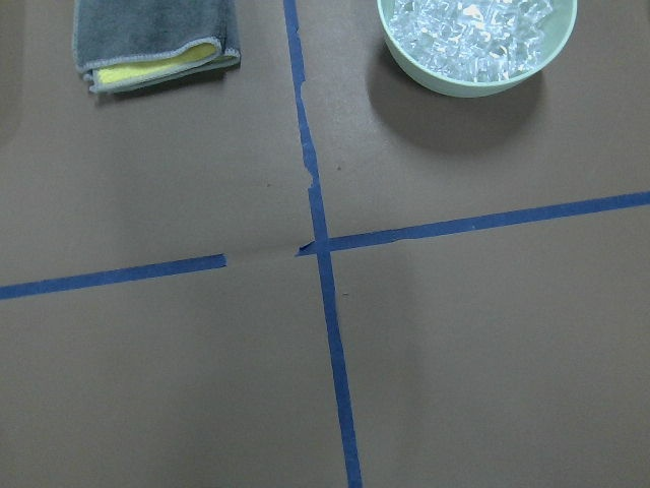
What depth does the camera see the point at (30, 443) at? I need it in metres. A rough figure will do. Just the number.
0.33

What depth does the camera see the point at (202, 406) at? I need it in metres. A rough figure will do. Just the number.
0.33

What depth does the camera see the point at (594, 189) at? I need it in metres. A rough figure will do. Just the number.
0.35

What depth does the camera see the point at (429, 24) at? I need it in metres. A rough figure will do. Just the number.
0.34

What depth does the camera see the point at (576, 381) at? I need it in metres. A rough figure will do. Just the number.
0.32

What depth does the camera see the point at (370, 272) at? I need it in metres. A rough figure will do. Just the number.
0.34

